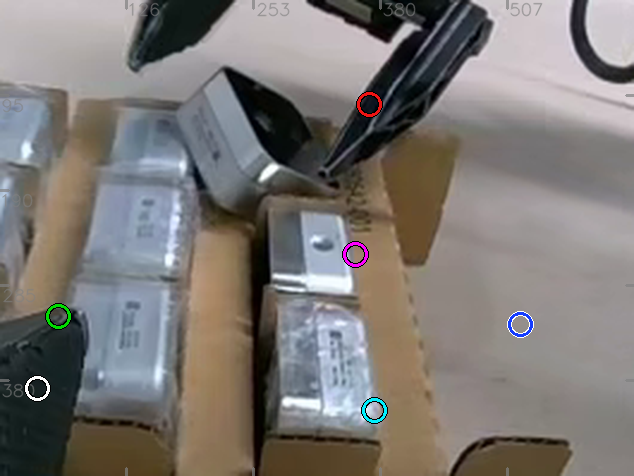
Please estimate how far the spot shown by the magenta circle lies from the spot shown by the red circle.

approximately 4.7 cm

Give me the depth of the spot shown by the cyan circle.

approximately 19.9 cm

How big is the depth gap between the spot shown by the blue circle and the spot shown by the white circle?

approximately 22.0 cm

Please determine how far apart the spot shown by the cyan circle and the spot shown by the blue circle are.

approximately 12.2 cm

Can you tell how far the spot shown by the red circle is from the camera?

approximately 27.5 cm

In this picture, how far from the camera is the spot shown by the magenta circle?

approximately 25.9 cm

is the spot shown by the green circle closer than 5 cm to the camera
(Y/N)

N

